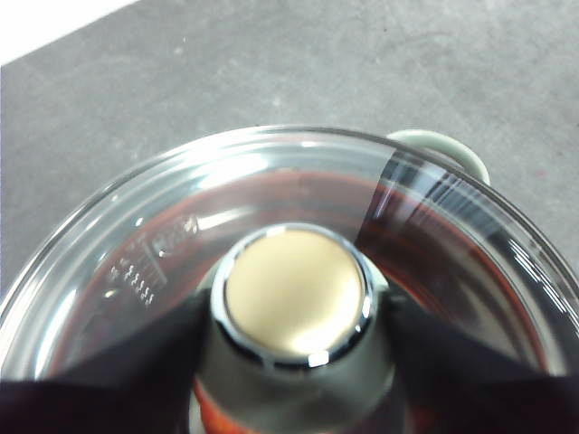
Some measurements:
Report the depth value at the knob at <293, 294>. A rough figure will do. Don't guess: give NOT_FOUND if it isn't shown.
The depth is 12 cm.

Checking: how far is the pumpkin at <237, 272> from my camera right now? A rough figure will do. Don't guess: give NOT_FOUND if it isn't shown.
NOT_FOUND

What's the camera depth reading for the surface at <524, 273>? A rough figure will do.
18 cm.

